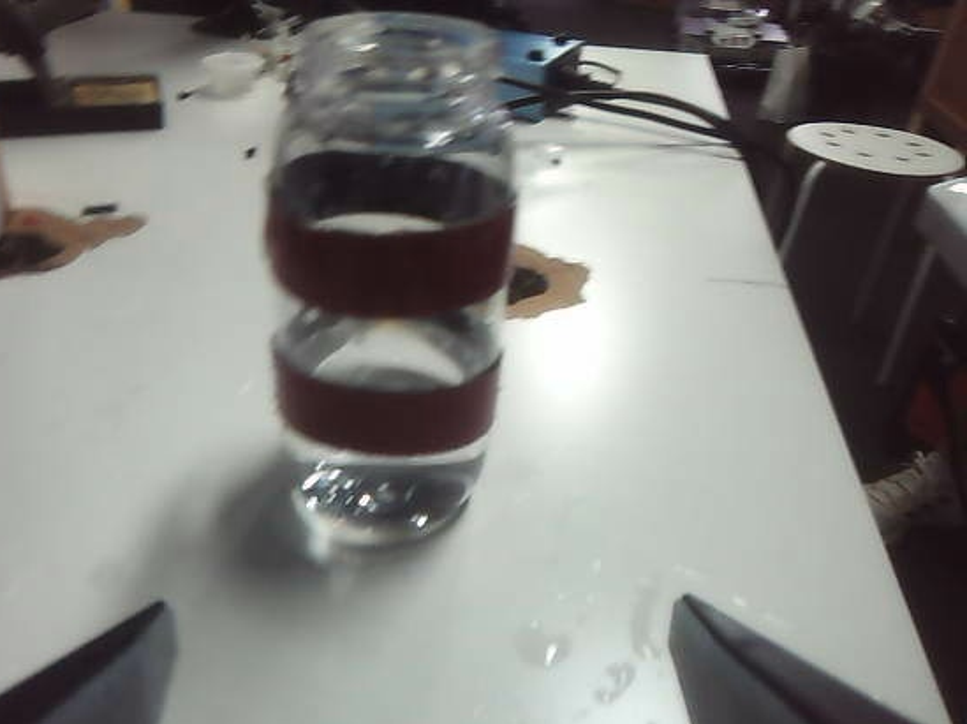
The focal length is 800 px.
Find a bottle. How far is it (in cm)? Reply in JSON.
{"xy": [390, 203], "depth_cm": 18.0}
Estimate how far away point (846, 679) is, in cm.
21.0
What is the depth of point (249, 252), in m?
0.383
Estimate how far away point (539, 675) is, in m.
0.210
